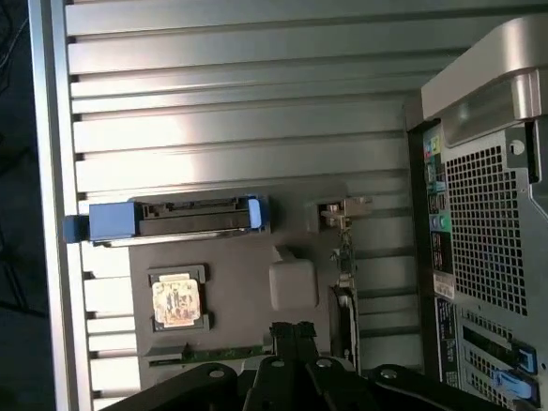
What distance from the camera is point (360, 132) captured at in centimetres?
37.5

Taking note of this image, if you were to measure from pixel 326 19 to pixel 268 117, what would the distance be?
116 mm

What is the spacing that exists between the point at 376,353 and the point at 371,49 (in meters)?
0.307

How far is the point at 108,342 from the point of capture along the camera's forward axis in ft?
1.189

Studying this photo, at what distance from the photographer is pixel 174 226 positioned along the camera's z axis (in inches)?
8.41

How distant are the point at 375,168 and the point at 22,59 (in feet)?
4.314

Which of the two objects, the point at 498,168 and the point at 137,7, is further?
the point at 137,7

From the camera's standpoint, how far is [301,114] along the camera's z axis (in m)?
0.374

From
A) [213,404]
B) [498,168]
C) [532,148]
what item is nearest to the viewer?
[213,404]

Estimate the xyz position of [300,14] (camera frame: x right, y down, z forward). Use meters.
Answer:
(0.027, -0.193, 0.374)

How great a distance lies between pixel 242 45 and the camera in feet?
1.225

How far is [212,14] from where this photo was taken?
0.373m

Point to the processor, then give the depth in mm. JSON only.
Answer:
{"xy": [177, 299], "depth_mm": 344}

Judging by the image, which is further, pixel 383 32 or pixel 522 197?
pixel 383 32

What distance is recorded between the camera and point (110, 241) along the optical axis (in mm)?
218

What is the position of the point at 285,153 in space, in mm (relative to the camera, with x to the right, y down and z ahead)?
(12, -52, 372)

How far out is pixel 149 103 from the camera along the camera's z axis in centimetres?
37.0

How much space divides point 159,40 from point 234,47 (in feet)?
0.247

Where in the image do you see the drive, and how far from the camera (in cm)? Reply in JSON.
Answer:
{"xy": [194, 219], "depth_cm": 21.4}
